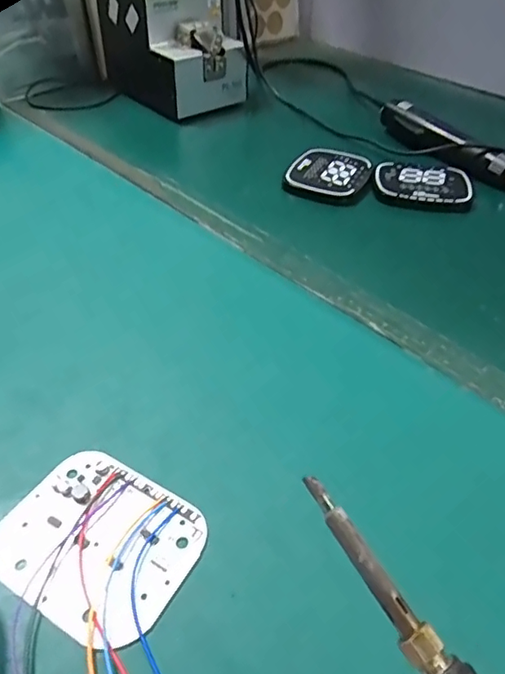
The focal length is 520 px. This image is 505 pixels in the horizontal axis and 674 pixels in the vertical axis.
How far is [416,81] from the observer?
0.86 metres

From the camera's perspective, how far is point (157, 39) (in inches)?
26.74

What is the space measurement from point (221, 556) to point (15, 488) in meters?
0.13

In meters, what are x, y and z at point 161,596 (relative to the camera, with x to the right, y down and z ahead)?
(-0.045, 0.130, 0.266)

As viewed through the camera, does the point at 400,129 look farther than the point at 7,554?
Yes

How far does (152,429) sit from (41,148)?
453 millimetres

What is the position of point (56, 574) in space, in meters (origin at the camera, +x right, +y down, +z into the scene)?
(-0.101, 0.122, 0.273)

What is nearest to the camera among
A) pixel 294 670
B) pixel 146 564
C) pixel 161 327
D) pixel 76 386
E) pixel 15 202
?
pixel 294 670

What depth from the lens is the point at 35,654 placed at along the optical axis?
246 mm

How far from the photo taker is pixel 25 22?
2.386 feet

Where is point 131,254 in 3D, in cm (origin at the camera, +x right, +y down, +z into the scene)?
(-11.2, -7.7, 48.8)

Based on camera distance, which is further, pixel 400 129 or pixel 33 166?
pixel 400 129

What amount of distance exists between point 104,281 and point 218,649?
0.31 meters

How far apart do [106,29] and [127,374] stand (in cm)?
60.0

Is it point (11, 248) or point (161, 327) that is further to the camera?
point (11, 248)

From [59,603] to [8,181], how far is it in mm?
478

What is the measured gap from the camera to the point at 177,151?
2.392 feet

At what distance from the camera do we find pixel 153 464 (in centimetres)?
32.3

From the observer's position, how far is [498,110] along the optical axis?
795mm

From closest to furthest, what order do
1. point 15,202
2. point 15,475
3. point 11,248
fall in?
point 15,475
point 11,248
point 15,202

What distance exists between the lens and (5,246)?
502 mm

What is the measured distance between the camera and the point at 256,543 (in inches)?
11.19

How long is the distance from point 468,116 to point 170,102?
0.47 meters
